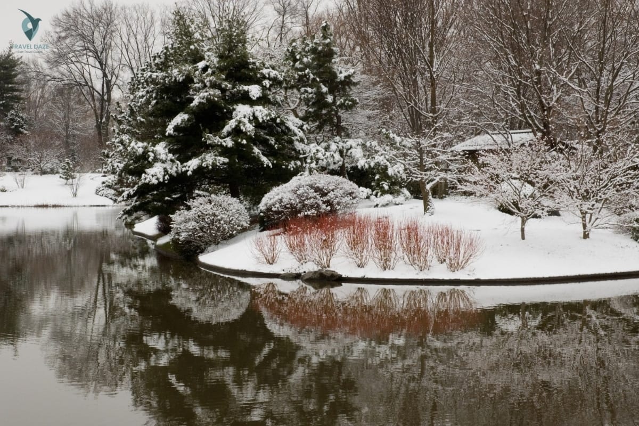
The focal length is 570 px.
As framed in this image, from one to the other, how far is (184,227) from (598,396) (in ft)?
47.1

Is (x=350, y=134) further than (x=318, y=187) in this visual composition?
Yes

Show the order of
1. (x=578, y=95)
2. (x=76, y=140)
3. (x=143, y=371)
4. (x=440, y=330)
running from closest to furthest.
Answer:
(x=143, y=371)
(x=440, y=330)
(x=578, y=95)
(x=76, y=140)

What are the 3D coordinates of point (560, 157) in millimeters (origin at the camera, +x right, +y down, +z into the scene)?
(6855, -1579, 16047)

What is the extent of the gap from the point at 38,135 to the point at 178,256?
159ft

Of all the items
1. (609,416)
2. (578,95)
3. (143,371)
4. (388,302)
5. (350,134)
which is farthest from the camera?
(350,134)

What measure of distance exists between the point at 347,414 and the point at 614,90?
2149 centimetres

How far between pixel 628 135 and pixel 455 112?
364 inches

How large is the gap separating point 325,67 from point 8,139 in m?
45.5

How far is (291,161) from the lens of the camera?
21828mm

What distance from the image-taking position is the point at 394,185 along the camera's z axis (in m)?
23.6

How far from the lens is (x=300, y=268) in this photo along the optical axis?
15.4 meters

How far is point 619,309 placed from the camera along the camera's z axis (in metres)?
10.8

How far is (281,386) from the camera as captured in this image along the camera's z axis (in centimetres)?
668

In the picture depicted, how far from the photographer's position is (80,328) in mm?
9586

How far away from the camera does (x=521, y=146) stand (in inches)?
713

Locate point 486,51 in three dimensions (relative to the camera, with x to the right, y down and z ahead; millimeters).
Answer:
(7716, -7446, 26047)

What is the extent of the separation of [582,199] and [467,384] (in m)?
11.4

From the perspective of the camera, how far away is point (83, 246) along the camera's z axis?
22016 mm

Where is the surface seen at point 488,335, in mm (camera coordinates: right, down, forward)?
(2669, 1935, 8953)

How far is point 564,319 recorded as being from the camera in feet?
32.7

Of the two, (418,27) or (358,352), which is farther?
(418,27)
